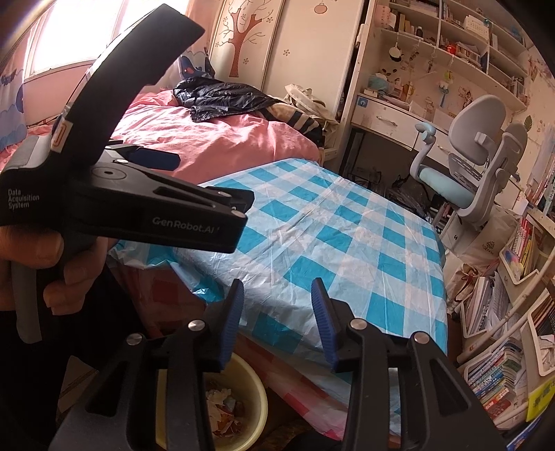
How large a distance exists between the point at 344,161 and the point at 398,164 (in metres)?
0.532

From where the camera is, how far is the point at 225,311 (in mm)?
95

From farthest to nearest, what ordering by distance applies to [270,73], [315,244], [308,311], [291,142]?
[270,73], [291,142], [315,244], [308,311]

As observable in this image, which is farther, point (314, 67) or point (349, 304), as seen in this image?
point (314, 67)

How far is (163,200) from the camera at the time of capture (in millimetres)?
72

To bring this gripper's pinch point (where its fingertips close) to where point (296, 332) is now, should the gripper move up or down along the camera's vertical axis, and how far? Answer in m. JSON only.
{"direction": "down", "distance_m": 0.070}

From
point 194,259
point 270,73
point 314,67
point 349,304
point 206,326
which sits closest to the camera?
point 206,326

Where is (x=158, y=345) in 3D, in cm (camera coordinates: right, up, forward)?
(-4.8, -4.5, 6.7)

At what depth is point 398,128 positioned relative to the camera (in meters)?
0.984

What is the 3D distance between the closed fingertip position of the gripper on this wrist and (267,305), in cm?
10.1

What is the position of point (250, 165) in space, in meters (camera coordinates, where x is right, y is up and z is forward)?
(-0.071, 0.177, 0.540)

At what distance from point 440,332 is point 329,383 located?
0.544ft

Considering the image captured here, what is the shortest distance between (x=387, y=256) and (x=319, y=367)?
0.218 meters

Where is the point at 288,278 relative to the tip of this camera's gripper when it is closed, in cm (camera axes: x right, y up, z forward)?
(1.2, -1.8, 12.0)

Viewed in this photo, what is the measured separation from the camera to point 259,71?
1201mm

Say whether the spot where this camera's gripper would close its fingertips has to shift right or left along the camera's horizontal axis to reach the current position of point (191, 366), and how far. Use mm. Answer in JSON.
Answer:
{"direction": "left", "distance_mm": 30}

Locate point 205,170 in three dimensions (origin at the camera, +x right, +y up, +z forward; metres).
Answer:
(-0.156, 0.135, 0.430)

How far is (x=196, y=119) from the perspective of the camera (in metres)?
0.653

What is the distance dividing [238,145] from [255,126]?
8.54 inches

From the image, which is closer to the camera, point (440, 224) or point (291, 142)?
point (291, 142)

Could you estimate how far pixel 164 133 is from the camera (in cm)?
48.2

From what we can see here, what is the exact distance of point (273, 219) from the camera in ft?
1.151

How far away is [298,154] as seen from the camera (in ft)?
2.348

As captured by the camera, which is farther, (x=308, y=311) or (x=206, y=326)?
(x=308, y=311)

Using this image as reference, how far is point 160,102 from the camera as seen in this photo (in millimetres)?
962

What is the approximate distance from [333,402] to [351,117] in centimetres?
133.2
